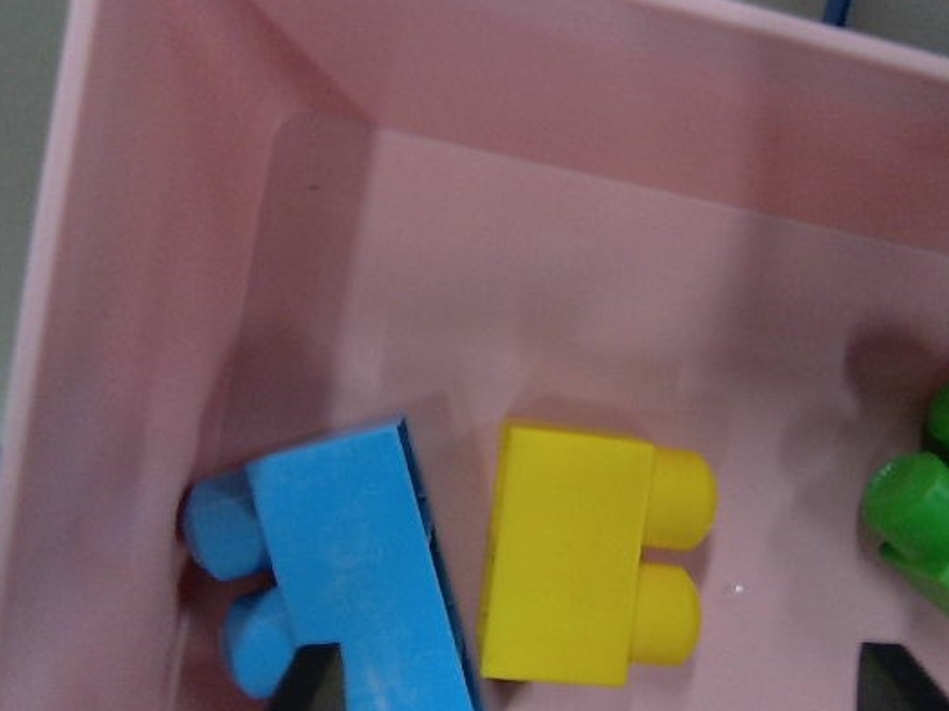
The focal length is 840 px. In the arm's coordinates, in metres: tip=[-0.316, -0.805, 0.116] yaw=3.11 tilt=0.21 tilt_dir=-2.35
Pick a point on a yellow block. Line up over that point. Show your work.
Yellow block: pixel (576, 610)
Where the gripper would land: (548, 564)
Offset right in the image ~ 0.008 m
Offset up in the image ~ -0.014 m
Image right, in the arm's axes = (cos(yaw), sin(yaw)) = (cos(3.11), sin(3.11)) = (-1.000, 0.032)
Image up, in the arm's axes = (-sin(yaw), cos(yaw)) = (-0.032, -1.000)
Move = offset right * image right + offset up * image up = 0.008 * (-1.000, 0.032) + (-0.014) * (-0.032, -1.000) = (-0.008, 0.014) m
New position = tip + move = (-0.316, -0.805) + (-0.008, 0.014) = (-0.324, -0.791) m
Length of the move = sqrt((-0.008)**2 + 0.014**2) = 0.016 m
Lined up before the move (within 0.02 m)? 0.016 < 0.02, so yes
